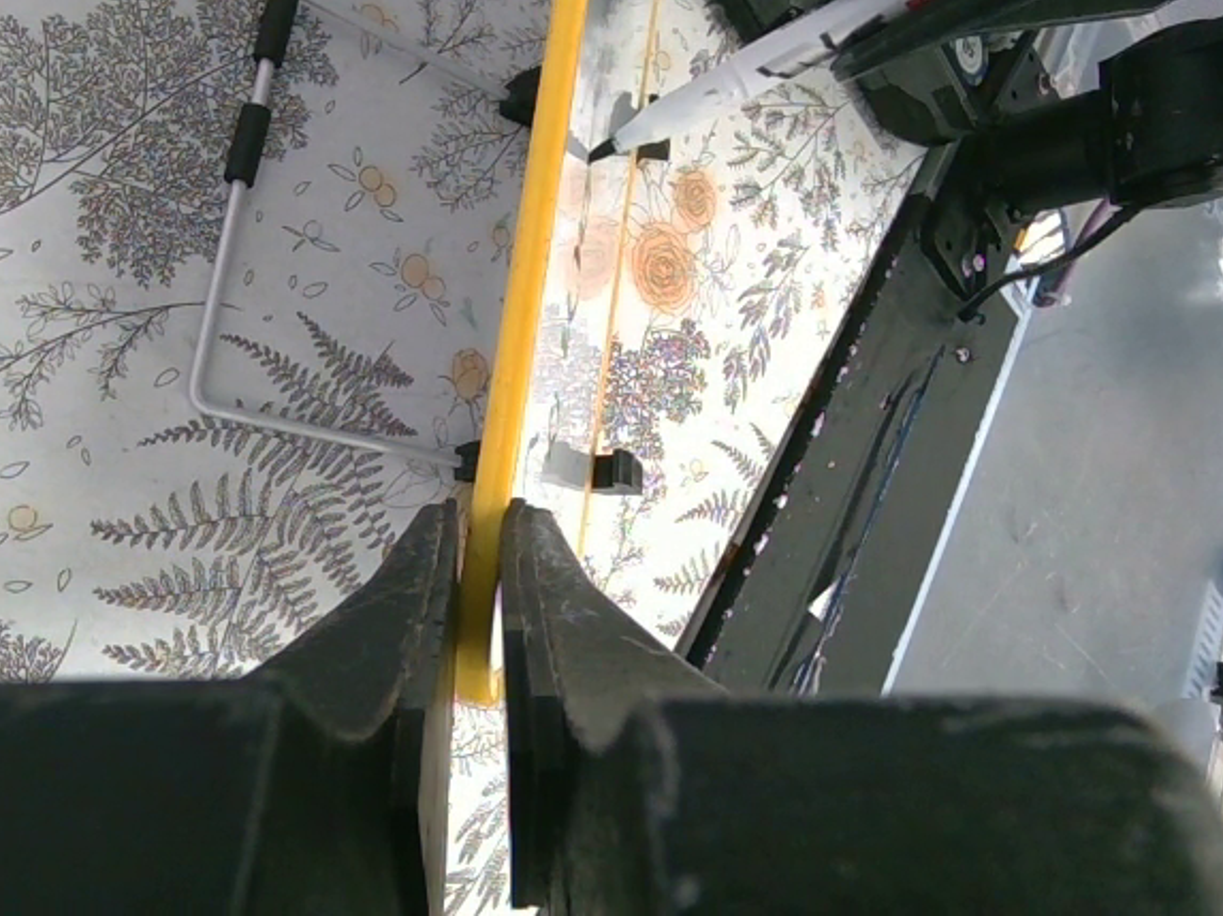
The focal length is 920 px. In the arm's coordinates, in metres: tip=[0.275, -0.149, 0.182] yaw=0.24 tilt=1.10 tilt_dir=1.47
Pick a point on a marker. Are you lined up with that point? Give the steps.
Marker: at (797, 45)
Spot straight below the gripper: (199, 527)
Offset right in the picture ≈ 0.062 m
Offset up in the picture ≈ 0.096 m
Picture right, in the arm's axes = (cos(yaw), sin(yaw)) = (cos(0.24), sin(0.24)) = (0.971, 0.238)
Picture up, in the arm's axes = (-sin(yaw), cos(yaw)) = (-0.238, 0.971)
Move = offset right × picture right + offset up × picture up = 0.062 × (0.971, 0.238) + 0.096 × (-0.238, 0.971) = (0.037, 0.108) m
Goal = tip + move = (0.275, -0.149) + (0.037, 0.108) = (0.312, -0.041) m
Distance to move = √(0.037² + 0.108²) = 0.114 m
Lined up (within 0.02 m)? 0.114 ≥ 0.02, so no
